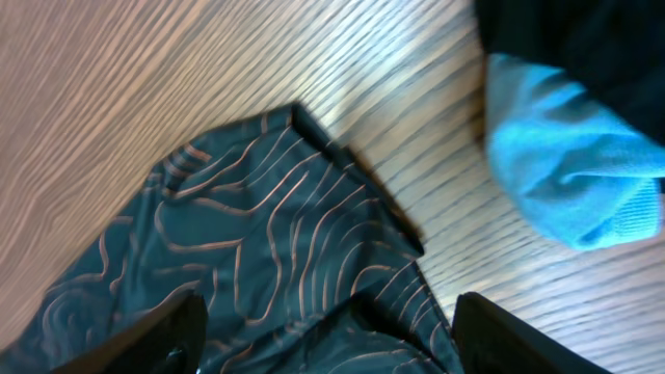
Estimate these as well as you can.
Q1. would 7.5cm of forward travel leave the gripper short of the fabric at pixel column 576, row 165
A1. No

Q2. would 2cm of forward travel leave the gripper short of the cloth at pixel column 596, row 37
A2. Yes

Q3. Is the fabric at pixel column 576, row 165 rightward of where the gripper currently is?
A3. Yes

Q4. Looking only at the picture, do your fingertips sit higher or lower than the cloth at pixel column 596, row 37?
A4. In the picture, the fingertips appear lower than the cloth at pixel column 596, row 37.

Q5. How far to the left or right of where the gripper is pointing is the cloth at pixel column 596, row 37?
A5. 8.7cm right or so.

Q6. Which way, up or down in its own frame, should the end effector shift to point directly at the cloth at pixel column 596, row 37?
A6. It's up in the gripper's frame.

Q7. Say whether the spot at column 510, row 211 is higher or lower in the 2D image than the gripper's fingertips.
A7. The spot at column 510, row 211 is higher in the 2D image.

